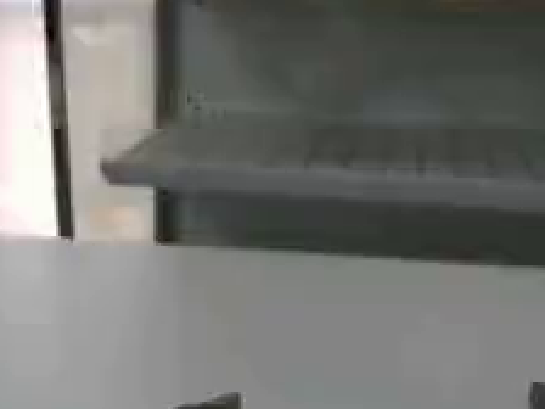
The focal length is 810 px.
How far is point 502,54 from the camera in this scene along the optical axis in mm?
1464

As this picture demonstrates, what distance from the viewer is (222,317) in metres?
0.542

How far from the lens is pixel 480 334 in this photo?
51.5 cm

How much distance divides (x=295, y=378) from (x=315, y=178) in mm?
745

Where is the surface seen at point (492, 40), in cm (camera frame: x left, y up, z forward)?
(-40.7, 30.2, 146.1)

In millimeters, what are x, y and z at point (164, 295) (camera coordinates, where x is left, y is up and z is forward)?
(75, -65, 581)

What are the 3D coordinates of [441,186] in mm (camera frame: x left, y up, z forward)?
(-249, 26, 1161)

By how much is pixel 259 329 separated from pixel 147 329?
0.071 meters

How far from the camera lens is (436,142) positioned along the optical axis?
137.6 cm

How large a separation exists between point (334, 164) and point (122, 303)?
723 millimetres

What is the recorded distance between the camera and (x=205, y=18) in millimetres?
1553

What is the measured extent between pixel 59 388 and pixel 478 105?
47.15 inches

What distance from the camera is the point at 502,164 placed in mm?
1257

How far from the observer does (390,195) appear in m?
1.175

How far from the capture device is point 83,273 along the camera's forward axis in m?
0.619

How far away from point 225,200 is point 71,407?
3.858ft

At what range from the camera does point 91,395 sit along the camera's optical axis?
1.444ft
